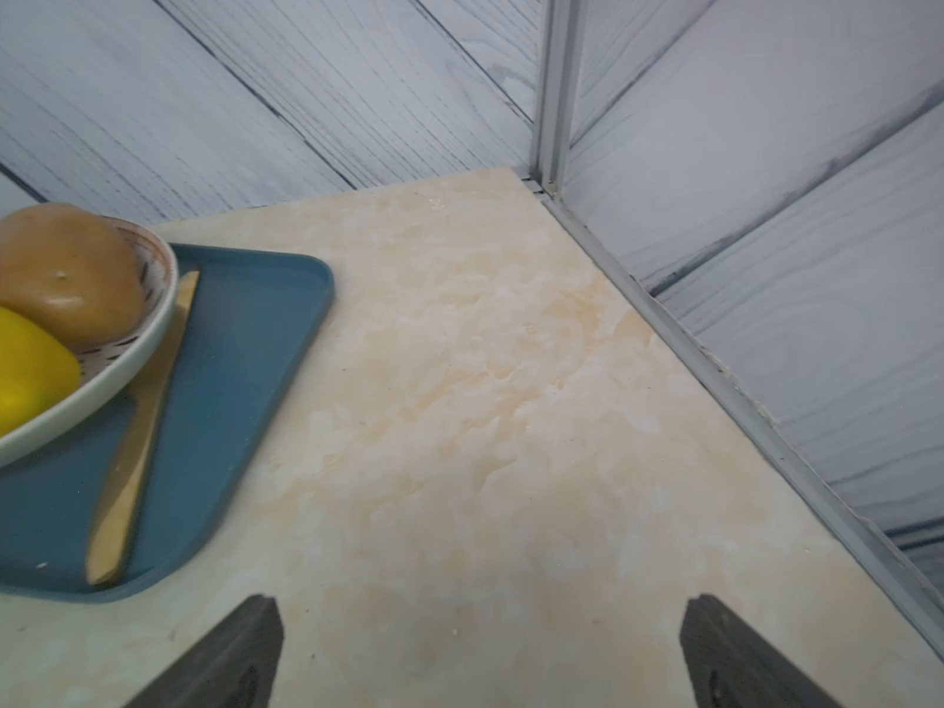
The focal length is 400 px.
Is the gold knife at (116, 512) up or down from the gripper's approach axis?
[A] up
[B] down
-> B
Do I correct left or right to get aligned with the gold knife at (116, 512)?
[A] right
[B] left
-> B
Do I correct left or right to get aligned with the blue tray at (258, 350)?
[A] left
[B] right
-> A
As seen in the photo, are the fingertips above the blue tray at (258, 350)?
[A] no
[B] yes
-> A
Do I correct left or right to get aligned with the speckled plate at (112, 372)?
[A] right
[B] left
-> B
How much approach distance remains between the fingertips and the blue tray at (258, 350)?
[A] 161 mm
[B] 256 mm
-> A
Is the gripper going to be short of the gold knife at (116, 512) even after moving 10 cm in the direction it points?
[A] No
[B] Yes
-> A
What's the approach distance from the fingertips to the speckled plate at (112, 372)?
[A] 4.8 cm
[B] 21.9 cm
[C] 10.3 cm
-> C
